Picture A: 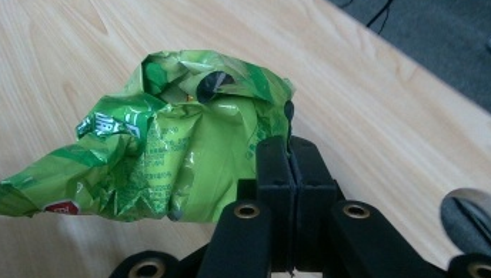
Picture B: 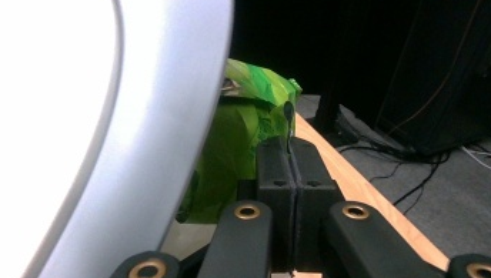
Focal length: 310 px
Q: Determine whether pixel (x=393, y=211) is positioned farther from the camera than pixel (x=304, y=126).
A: no
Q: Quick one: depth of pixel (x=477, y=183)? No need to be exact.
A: approx. 1.53 metres
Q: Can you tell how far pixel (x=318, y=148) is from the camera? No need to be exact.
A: approx. 0.64 metres
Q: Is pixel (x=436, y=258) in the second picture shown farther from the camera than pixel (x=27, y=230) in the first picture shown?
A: yes
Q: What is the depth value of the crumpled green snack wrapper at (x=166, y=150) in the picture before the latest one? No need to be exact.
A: approx. 0.12 metres
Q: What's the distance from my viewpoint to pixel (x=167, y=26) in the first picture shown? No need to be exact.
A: approx. 0.30 metres
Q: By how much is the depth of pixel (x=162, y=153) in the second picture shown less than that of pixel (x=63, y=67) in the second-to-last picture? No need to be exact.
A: 0.18 metres
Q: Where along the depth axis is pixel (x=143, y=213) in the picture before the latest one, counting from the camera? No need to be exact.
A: approx. 0.12 metres
